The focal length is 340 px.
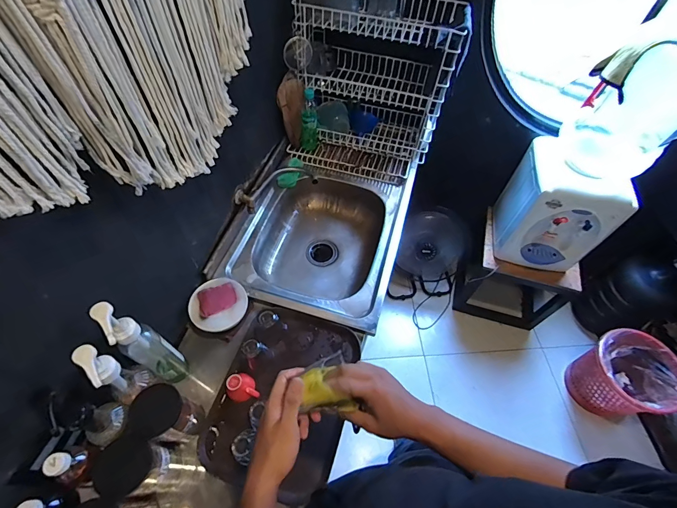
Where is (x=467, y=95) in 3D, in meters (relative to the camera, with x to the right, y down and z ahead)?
(0.466, -0.571, 1.234)

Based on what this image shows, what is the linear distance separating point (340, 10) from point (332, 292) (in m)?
0.808

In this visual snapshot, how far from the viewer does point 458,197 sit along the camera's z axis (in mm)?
1506

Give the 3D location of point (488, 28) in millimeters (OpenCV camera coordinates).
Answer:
(471, -706, 1074)

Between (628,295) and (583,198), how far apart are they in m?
0.753

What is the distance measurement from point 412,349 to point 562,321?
0.765 meters

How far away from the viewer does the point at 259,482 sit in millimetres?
411

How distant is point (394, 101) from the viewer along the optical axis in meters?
1.108

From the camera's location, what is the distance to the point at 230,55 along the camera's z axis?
66.9 centimetres

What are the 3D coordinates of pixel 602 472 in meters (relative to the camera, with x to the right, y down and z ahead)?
(0.308, 0.255, 0.398)

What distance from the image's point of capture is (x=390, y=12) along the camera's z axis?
966mm

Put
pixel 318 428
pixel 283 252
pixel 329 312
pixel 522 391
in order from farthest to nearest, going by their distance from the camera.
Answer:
pixel 522 391 > pixel 283 252 > pixel 329 312 > pixel 318 428

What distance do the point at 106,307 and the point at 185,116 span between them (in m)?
0.352

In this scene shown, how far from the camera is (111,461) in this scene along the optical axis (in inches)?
24.18

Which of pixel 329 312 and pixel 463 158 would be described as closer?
pixel 329 312

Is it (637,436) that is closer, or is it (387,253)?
(387,253)

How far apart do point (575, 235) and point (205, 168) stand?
4.055ft

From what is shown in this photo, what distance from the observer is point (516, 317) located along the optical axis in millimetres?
1715

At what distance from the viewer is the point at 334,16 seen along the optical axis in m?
0.946

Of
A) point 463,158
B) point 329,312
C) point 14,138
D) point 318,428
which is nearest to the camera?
point 14,138

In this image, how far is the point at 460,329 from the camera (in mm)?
1727

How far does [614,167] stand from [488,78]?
492mm

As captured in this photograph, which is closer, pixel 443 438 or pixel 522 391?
pixel 443 438
